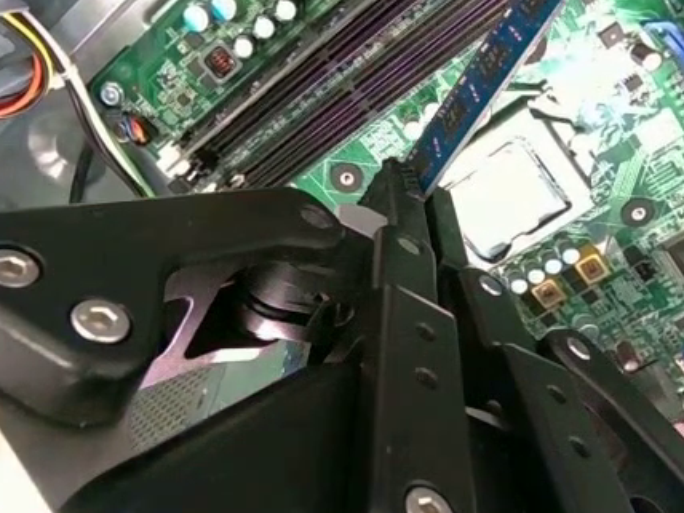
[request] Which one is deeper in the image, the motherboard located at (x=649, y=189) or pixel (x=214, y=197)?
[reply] the motherboard located at (x=649, y=189)
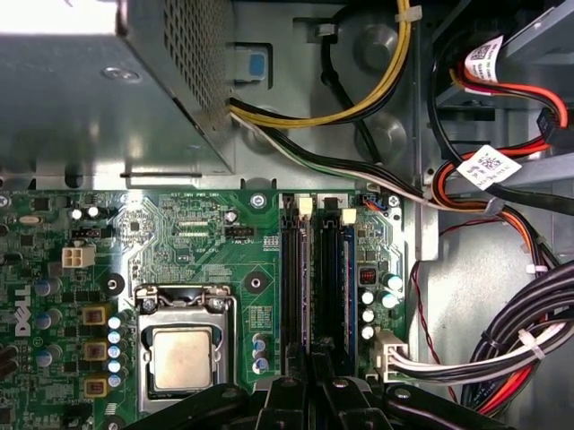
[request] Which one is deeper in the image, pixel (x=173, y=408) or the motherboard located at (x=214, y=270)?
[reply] the motherboard located at (x=214, y=270)
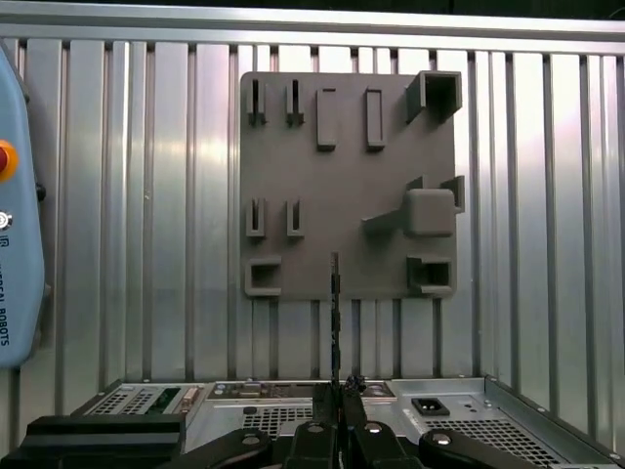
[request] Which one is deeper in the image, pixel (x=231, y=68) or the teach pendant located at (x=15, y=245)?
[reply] pixel (x=231, y=68)
